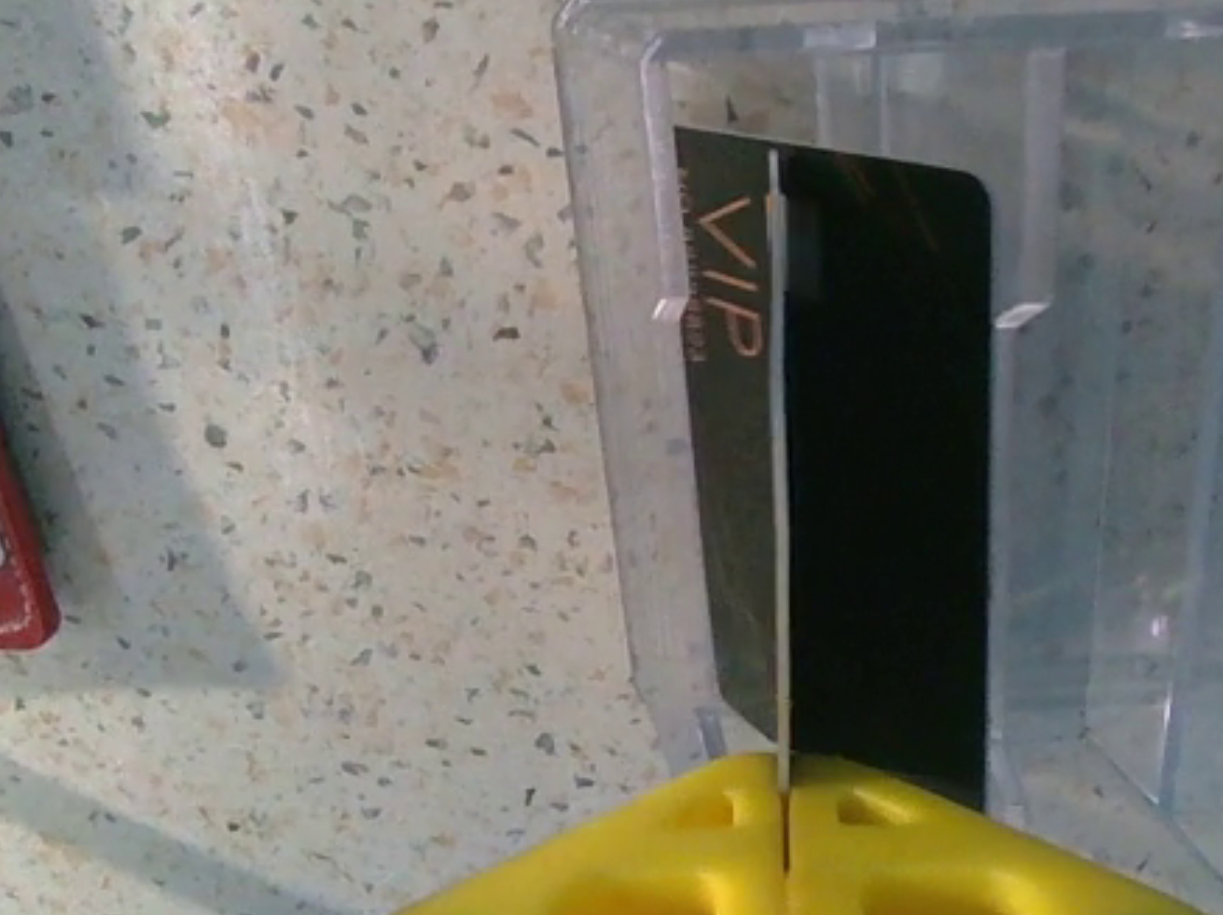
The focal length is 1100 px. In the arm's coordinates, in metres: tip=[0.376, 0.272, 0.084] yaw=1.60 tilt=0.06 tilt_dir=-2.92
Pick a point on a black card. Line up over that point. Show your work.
Black card: pixel (880, 479)
Spot straight below the gripper: (789, 455)
Error right in the picture ≈ 0.008 m
Error up in the picture ≈ 0.027 m (as if seen from straight overhead; perspective puts the point's pixel below the landing spot)
Picture right, in the arm's axes = (cos(yaw), sin(yaw)) = (cos(1.60), sin(1.60)) = (-0.029, 1.000)
Picture up, in the arm's axes = (-sin(yaw), cos(yaw)) = (-1.000, -0.029)
Move = error right * picture right + error up * picture up = 0.008 * (-0.029, 1.000) + 0.027 * (-1.000, -0.029) = (-0.027, 0.007) m
New position = tip + move = (0.376, 0.272) + (-0.027, 0.007) = (0.349, 0.279) m
Distance to move = sqrt((-0.027)^2 + 0.007^2) = 0.028 m
Lined up before the move (within 0.02 m)? 0.028 >= 0.02, so no
